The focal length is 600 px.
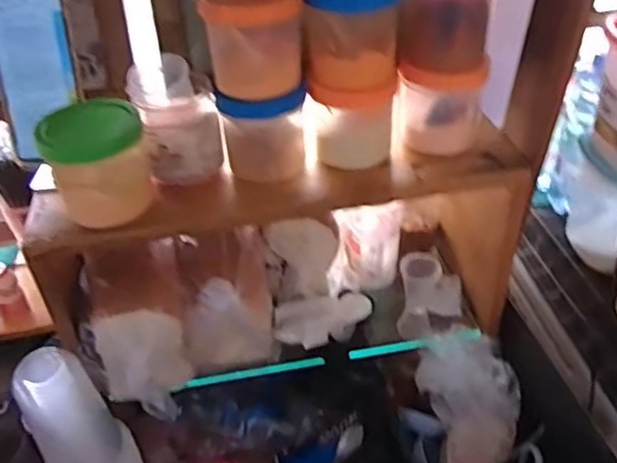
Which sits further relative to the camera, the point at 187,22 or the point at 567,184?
the point at 567,184

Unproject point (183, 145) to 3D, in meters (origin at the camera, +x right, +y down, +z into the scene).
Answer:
(-0.121, -0.084, 0.582)

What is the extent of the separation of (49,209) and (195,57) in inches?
8.25

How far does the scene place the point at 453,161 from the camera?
0.619m

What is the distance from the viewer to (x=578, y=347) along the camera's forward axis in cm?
72.5

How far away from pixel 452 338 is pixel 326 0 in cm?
43.2

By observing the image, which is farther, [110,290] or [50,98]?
[110,290]

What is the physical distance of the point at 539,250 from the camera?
843mm

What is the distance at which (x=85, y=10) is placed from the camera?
0.572 metres

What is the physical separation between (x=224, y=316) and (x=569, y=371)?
415 millimetres

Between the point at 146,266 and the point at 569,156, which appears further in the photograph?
the point at 569,156

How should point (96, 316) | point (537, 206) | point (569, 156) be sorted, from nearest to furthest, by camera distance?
point (96, 316)
point (569, 156)
point (537, 206)

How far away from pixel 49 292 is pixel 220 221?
0.179 metres

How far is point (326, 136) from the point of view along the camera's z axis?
613 millimetres

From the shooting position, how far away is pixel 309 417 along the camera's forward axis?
0.860 metres

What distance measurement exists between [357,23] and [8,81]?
0.326 m

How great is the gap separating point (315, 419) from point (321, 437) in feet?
0.089

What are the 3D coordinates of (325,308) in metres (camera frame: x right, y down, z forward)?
(0.021, 0.092, 0.720)

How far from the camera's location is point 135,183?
574mm

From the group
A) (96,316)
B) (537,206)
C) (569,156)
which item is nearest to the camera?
(96,316)

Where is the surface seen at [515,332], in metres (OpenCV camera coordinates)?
(0.269, 0.131, 0.776)

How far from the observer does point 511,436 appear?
702mm

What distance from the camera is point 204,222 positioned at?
606 millimetres
